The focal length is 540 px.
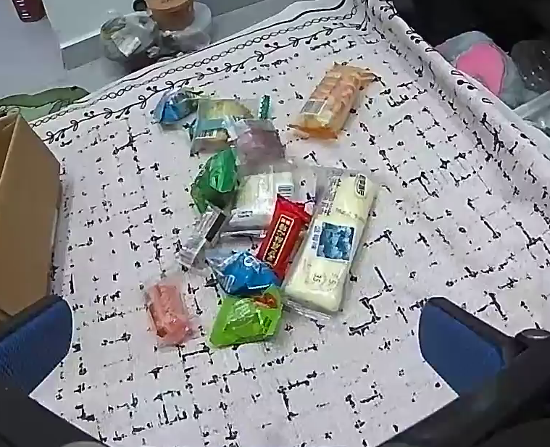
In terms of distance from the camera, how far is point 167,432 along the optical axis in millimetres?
350

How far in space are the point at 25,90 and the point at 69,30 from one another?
22.3 cm

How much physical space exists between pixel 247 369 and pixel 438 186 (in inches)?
8.54

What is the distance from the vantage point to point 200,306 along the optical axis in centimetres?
41.8

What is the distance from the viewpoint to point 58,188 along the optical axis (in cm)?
52.4

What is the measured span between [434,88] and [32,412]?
1.628 feet

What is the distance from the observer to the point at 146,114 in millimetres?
568

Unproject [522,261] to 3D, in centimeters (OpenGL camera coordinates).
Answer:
(18.9, -3.2, -38.2)

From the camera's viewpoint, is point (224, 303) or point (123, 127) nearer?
point (224, 303)

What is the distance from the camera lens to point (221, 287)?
41.5 centimetres

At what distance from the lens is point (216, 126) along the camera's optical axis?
1.650ft

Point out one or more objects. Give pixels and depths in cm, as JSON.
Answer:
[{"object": "long white packet", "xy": [334, 243], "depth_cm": 39.9}, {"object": "green packet", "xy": [247, 321], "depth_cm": 37.6}, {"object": "pink packet", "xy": [171, 312], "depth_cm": 39.3}, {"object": "orange packet", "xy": [334, 98], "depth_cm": 49.3}]

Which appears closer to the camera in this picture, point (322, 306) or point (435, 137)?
point (322, 306)

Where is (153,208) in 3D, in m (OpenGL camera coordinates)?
(-0.112, 0.013, -0.489)

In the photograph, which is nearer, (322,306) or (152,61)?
(322,306)

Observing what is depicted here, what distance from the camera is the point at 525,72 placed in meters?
0.516

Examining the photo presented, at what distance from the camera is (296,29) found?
607 mm
